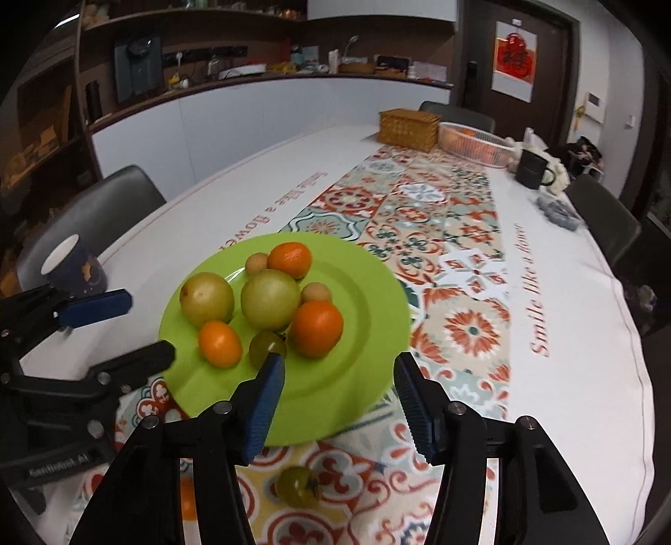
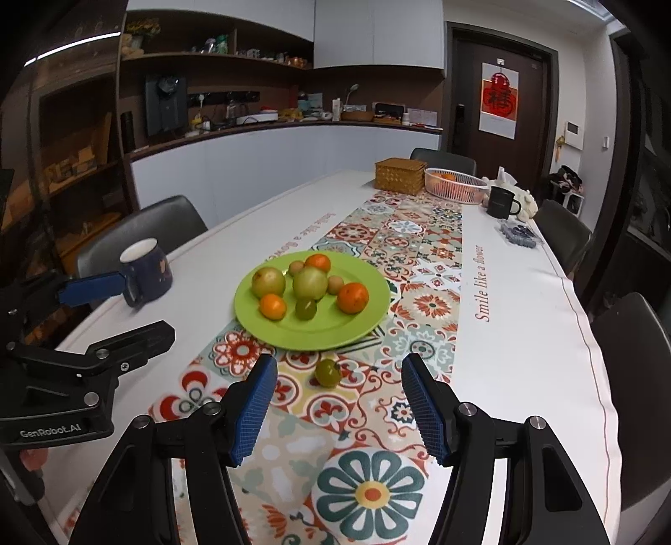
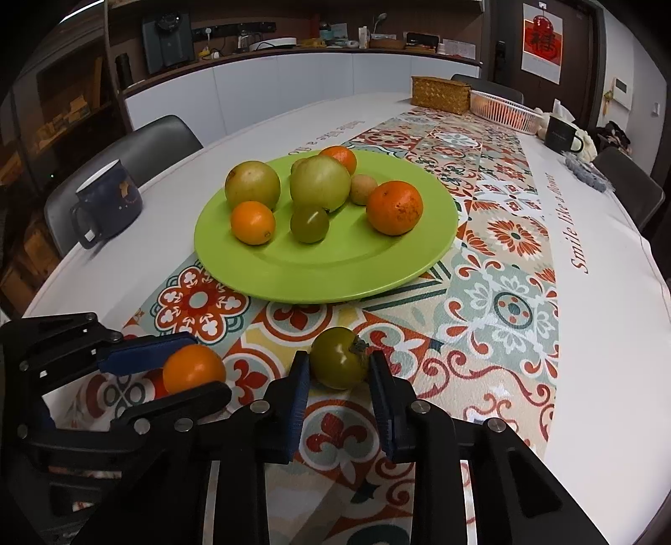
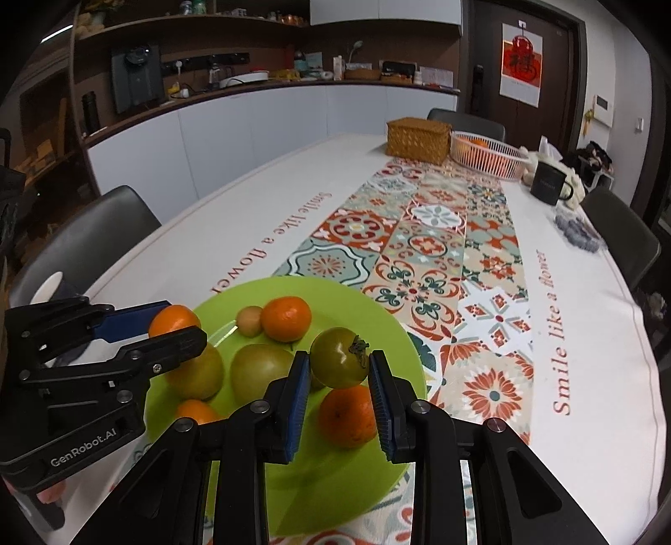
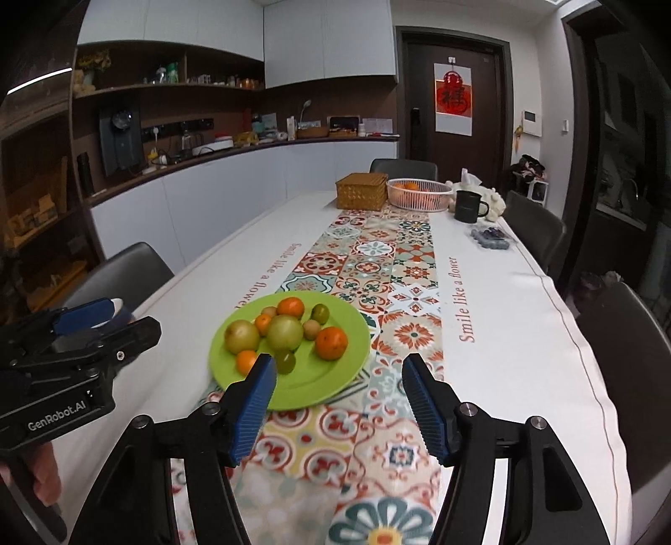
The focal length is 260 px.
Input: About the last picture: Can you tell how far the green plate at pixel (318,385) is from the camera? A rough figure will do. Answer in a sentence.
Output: Measured from the camera, the green plate at pixel (318,385) is 28 cm away.
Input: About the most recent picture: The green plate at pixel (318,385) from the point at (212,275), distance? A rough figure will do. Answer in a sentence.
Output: The distance from the green plate at pixel (318,385) to the point at (212,275) is 39 cm.
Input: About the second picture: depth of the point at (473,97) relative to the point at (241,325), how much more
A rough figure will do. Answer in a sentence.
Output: From the camera, the point at (473,97) is more distant than the point at (241,325) by 120 cm.
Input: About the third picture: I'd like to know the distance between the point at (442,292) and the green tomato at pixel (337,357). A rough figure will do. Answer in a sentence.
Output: The distance of the point at (442,292) from the green tomato at pixel (337,357) is about 9 cm.
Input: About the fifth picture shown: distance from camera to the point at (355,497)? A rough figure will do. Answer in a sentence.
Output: The depth of the point at (355,497) is 18 cm.
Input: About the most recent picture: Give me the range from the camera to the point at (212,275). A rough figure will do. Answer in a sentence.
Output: The camera sees the point at (212,275) at a depth of 54 cm.
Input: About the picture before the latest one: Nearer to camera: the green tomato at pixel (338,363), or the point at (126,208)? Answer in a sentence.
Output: In the comparison between the green tomato at pixel (338,363) and the point at (126,208), the closer to the camera is the green tomato at pixel (338,363).
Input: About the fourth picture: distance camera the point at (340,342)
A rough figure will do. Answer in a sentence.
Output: From the lens, the point at (340,342) is about 11 cm away.
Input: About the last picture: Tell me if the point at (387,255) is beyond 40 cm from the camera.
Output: yes
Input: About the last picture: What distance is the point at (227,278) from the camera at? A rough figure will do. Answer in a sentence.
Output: The point at (227,278) sits 52 cm from the camera.
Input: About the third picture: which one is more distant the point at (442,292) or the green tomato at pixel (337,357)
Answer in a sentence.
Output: Seen from the camera, of the point at (442,292) and the green tomato at pixel (337,357) the further one is the point at (442,292).
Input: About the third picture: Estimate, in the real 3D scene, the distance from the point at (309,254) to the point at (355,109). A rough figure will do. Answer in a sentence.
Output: The distance separating the point at (309,254) and the point at (355,109) is roughly 56 cm.
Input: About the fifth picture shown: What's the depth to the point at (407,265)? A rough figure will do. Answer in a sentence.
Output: From the lens, the point at (407,265) is about 53 cm away.
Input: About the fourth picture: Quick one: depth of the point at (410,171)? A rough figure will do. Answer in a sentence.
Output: Measured from the camera, the point at (410,171) is 54 cm away.
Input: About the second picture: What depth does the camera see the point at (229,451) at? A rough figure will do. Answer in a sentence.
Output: Looking through the camera, the point at (229,451) is about 6 cm away.
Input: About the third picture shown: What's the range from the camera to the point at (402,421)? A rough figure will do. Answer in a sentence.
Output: The distance from the camera to the point at (402,421) is 7 cm.
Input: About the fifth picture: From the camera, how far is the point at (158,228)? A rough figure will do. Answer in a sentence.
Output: The point at (158,228) sits 92 cm from the camera.
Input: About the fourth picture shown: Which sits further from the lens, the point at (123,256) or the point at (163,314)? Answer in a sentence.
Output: Comparing the point at (123,256) and the point at (163,314), the more distant object is the point at (123,256).
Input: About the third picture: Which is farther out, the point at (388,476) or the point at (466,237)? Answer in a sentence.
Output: Depth comparison of the point at (388,476) and the point at (466,237): the farther is the point at (466,237).
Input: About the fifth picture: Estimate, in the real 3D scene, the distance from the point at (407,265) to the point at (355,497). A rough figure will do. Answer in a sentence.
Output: The real-world distance between the point at (407,265) and the point at (355,497) is approximately 45 cm.
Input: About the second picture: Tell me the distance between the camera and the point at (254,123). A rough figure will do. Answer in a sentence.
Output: From the lens, the point at (254,123) is about 118 cm away.
